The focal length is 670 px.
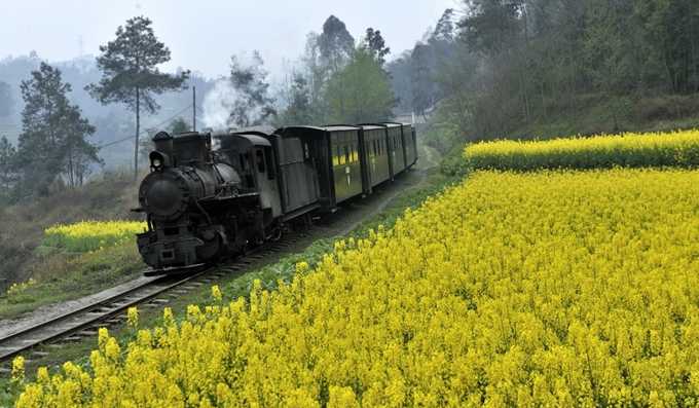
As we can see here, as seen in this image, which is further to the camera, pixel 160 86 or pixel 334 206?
pixel 160 86

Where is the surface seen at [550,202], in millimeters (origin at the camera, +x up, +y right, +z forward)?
(26, 5178, 17297)

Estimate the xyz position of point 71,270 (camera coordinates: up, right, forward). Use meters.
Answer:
(-2.19, -9.12, 22.03)

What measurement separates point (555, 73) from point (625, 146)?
23.3 m

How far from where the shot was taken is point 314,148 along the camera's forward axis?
75.5ft

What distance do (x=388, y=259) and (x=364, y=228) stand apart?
7.80 m

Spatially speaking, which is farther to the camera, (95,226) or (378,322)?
(95,226)

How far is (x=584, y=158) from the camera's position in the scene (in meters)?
29.8

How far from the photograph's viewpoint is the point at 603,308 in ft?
26.2

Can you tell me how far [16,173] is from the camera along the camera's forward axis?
66.8 metres

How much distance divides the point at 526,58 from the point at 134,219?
103ft

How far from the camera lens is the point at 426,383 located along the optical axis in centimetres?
609

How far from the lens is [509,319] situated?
780 cm

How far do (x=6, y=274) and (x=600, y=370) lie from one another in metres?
35.3

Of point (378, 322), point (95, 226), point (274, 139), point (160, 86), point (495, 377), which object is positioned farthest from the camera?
point (160, 86)

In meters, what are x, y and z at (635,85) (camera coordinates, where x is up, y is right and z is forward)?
(7.88, 19.08, 44.75)

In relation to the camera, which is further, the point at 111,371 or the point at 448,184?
the point at 448,184

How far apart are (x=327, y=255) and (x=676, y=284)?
21.3 ft

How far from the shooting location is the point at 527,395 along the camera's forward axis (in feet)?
18.5

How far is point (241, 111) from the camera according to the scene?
4781cm

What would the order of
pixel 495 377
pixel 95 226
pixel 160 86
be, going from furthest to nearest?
pixel 160 86 > pixel 95 226 > pixel 495 377

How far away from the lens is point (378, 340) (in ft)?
23.8

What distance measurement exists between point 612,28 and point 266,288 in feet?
142
